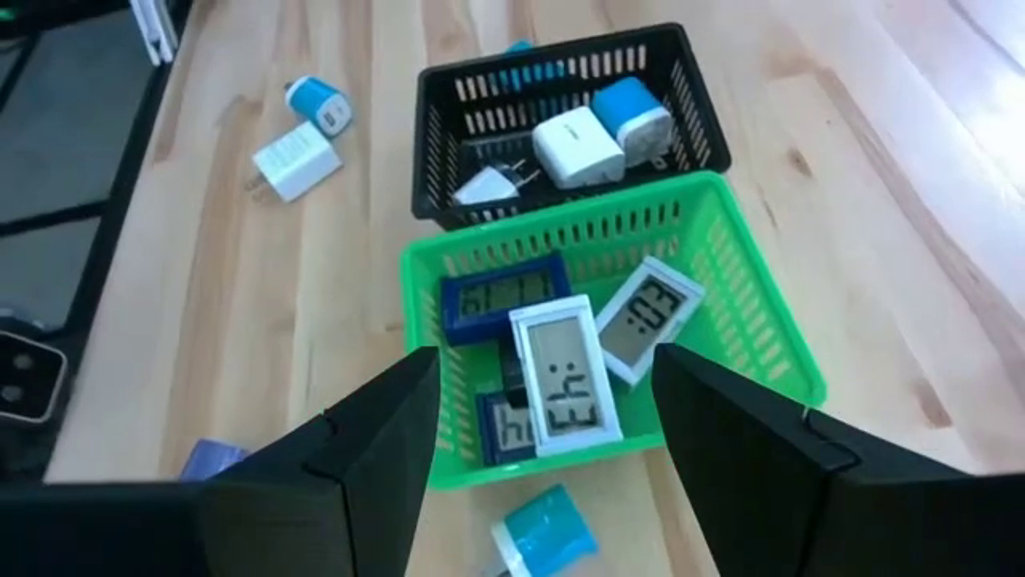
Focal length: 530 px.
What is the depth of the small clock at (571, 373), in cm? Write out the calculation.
Actual span: about 3.3 cm
Endpoints: (525, 383), (605, 366)
Span in pixels = sqrt((605 - 525)^2 + (383 - 366)^2) = 82 px
Depth = focal length * actual span / span in pixels = 530 * 3.3 / 82 = 21.3 cm
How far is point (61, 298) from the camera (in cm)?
34.5
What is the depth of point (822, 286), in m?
0.26
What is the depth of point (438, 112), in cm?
31.6
